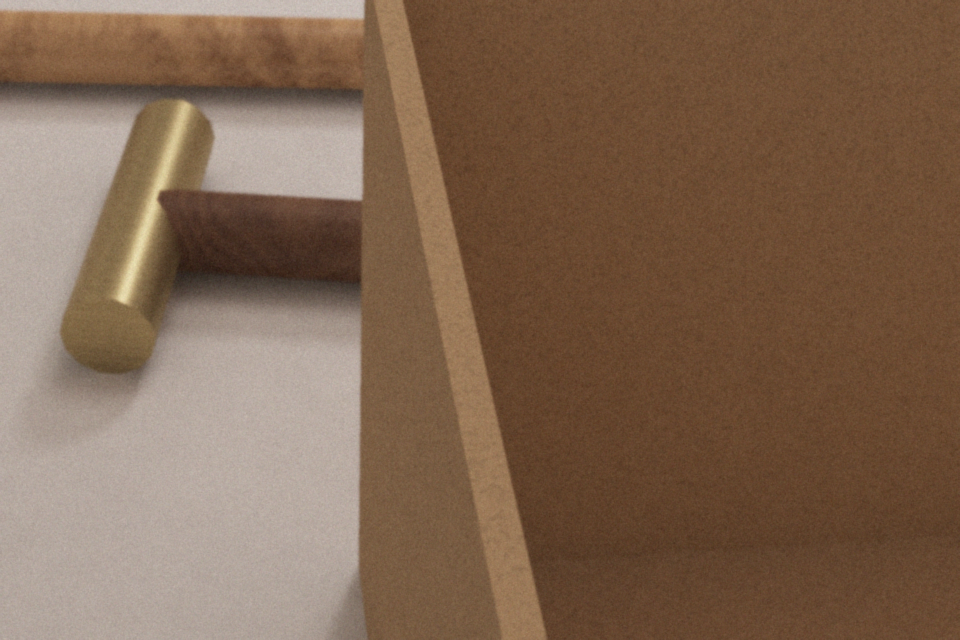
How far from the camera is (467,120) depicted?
417mm

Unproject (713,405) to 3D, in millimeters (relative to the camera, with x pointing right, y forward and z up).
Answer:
(57, 475, -21)

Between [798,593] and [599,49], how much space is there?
159mm

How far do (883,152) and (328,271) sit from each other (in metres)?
0.202

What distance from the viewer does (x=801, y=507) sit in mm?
499

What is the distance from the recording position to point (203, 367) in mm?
561

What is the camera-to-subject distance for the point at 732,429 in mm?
480

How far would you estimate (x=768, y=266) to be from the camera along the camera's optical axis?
1.482 feet

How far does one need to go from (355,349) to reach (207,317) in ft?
0.152

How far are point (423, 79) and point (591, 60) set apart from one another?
0.117ft

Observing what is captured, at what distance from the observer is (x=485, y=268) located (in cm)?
44.1

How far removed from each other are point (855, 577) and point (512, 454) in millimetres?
96

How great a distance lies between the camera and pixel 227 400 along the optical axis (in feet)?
1.802

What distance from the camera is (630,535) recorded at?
19.56 inches

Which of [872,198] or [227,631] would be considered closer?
[872,198]

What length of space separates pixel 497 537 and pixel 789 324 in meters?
0.217

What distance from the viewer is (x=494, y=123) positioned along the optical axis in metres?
0.419

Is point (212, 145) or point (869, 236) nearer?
point (869, 236)

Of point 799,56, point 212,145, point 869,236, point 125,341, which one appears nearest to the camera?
point 799,56

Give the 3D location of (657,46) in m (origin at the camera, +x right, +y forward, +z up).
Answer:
(0.037, 0.413, 0.058)

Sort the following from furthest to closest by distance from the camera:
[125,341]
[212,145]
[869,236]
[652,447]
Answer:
1. [212,145]
2. [125,341]
3. [652,447]
4. [869,236]

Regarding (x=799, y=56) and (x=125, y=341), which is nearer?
(x=799, y=56)

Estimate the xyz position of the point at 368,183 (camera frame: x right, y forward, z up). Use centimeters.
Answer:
(-2.4, 41.4, 2.9)
